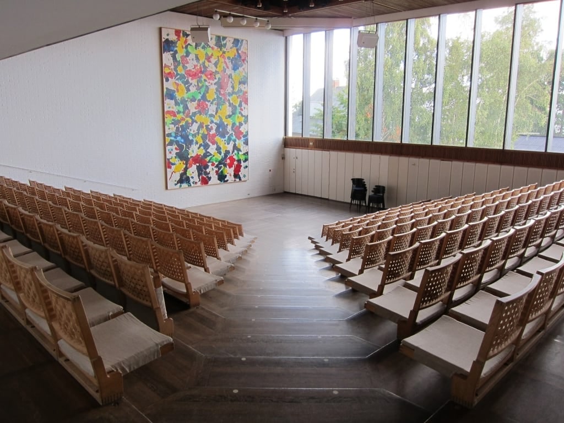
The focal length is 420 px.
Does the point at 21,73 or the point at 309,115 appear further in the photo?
the point at 309,115

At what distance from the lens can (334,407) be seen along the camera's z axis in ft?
8.57

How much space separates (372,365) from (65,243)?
309 cm

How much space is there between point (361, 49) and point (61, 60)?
8.29 metres

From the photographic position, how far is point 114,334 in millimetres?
2871

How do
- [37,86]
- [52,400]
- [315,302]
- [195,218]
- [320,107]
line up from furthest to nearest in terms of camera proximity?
[320,107]
[37,86]
[195,218]
[315,302]
[52,400]

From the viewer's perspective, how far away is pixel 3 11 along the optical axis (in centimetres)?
305

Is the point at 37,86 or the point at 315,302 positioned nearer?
the point at 315,302

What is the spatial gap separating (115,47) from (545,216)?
1027 centimetres

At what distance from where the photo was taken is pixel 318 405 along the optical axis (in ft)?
8.64

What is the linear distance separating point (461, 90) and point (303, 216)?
5.30 metres

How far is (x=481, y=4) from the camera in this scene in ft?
33.8

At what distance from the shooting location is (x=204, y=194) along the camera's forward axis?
13.2m

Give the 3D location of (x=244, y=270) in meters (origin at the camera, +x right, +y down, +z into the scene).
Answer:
(-0.54, 0.85, 6.10)

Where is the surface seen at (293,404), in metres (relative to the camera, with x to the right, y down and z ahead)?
(0.07, 1.20, 2.64)

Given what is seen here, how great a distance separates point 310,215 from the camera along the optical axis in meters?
11.7

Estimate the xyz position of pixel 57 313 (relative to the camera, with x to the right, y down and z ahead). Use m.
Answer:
(-1.42, 0.64, 2.66)

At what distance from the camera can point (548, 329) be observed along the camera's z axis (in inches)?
138

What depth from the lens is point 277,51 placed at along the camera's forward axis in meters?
14.6

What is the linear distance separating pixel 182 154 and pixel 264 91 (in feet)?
12.8

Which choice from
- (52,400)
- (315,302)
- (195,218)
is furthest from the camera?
(195,218)

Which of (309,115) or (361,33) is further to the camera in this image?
(309,115)

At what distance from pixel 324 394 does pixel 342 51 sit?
41.0 ft
